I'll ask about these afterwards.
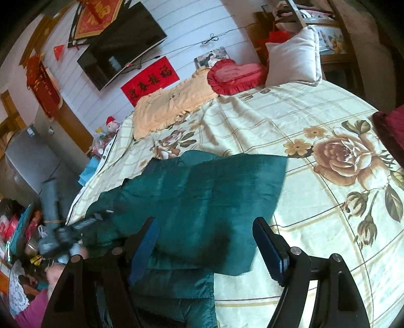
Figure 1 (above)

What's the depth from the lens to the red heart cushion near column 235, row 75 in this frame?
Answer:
73.3 cm
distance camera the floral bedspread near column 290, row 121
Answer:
32.8 cm
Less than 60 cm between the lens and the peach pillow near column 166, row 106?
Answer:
No
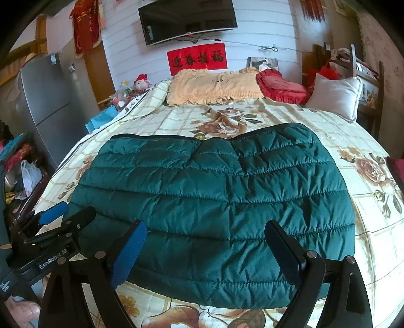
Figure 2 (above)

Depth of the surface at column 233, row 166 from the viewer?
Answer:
20.5 cm
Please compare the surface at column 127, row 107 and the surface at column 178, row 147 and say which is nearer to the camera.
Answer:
The surface at column 178, row 147
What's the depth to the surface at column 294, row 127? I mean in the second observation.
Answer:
21.5 cm
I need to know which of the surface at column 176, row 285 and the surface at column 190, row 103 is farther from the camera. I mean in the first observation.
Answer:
The surface at column 190, row 103
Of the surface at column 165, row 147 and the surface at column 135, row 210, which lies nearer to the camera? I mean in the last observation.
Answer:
The surface at column 135, row 210
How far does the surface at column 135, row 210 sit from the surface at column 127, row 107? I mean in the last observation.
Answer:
105.9 cm
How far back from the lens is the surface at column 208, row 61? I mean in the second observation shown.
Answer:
101.5 cm
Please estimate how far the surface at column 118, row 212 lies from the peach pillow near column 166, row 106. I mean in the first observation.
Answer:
86.5 cm
